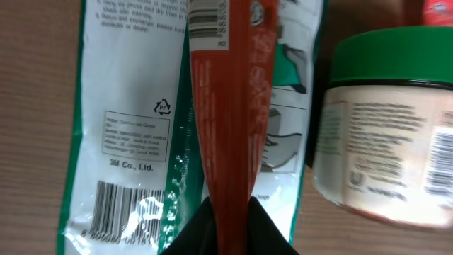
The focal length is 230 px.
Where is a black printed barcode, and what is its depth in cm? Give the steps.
Location: (439, 180)
Opposite edges: (438, 132), (438, 195)
Size in the image = 195 - 132 = 63 px
True size: about 2.6 cm
Distance from the camera = focal length * true size / size in the image = 230 * 2.6 / 63 = 9.5 cm
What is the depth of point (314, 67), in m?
0.14
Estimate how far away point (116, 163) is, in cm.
12.0
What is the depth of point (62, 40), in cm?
12.0
